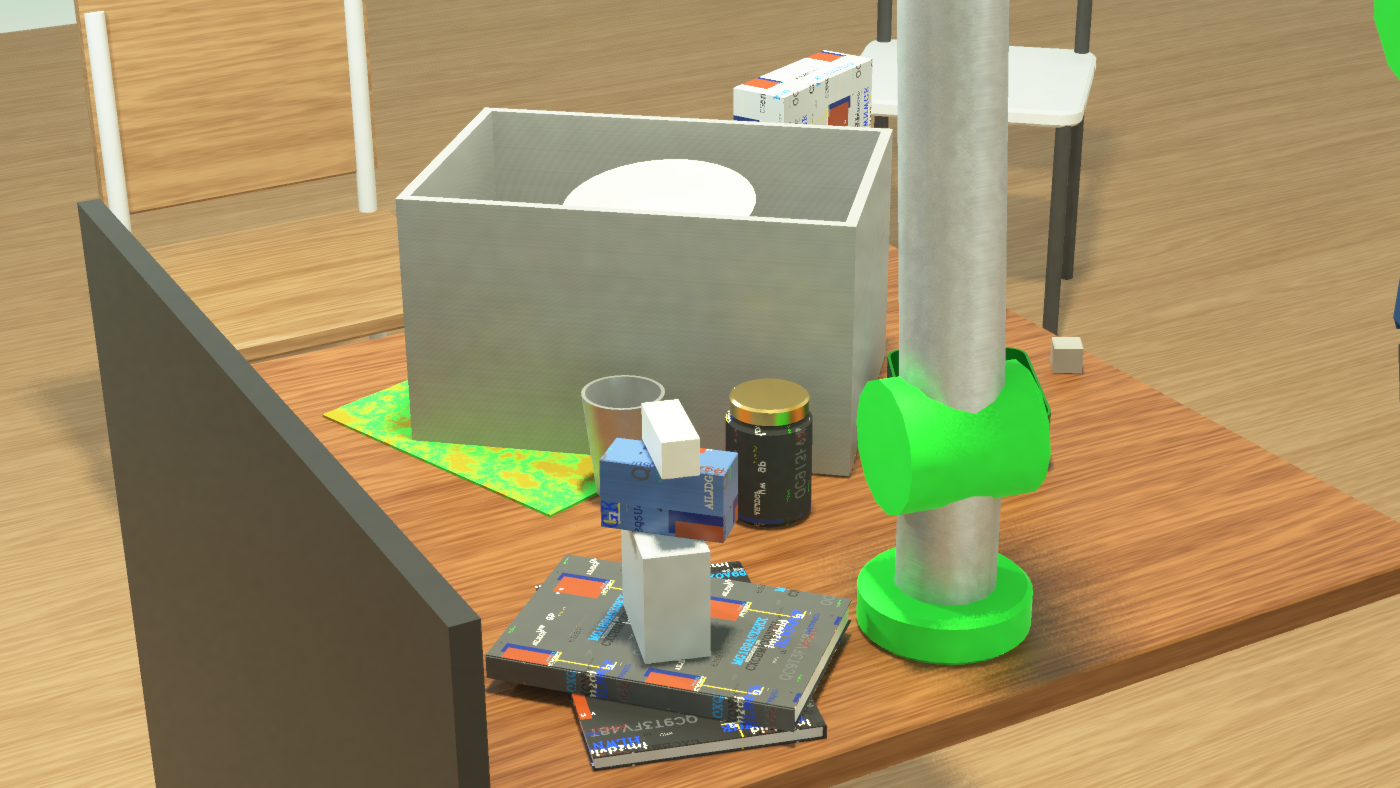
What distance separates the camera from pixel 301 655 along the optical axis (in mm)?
1504

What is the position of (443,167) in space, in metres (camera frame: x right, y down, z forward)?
(-0.221, -0.195, 1.832)

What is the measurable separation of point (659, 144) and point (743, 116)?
13.4 cm

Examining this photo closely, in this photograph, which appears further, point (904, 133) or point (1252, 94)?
point (1252, 94)

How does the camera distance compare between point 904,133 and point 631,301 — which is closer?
point 904,133

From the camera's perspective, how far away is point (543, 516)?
1709 mm

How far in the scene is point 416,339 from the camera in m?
1.791

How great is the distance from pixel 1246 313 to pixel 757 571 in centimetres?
264.6

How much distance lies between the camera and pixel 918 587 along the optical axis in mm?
1510

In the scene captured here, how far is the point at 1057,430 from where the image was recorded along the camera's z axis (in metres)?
1.849

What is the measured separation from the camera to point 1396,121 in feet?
16.942

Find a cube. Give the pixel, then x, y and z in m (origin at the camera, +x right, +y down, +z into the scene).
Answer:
(1066, 355), at (0.337, -0.035, 1.951)

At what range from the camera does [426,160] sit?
4934 mm

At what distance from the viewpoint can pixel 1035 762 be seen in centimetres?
270.1

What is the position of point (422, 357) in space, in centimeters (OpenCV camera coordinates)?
(-23.5, -3.1, 179.7)

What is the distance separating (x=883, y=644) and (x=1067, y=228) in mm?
2776

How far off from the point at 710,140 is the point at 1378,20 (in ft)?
3.483

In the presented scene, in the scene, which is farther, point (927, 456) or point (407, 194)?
point (407, 194)
